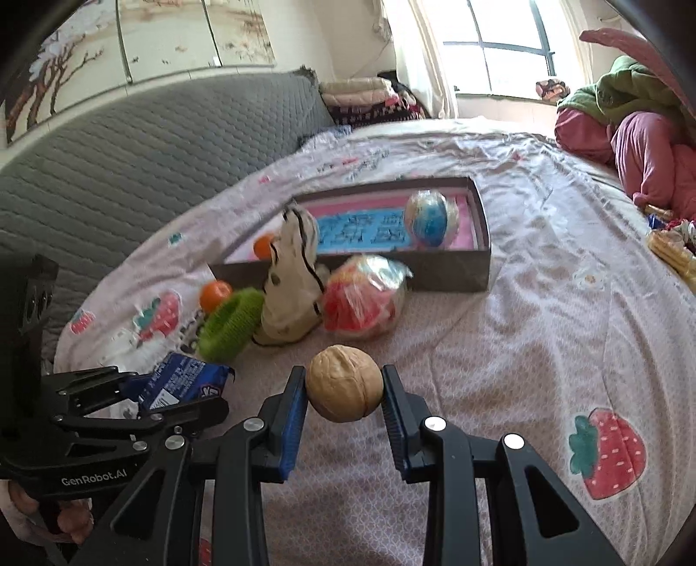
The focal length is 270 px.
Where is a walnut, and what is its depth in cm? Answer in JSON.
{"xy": [344, 383], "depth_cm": 9.9}
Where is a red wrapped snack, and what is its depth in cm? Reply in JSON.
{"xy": [363, 298], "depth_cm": 15.2}
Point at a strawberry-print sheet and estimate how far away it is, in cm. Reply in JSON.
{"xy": [544, 305], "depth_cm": 16.4}
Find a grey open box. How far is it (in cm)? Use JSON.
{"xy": [448, 272], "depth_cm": 19.6}
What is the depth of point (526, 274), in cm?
19.3
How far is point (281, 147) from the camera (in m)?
1.180
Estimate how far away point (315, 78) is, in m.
1.420
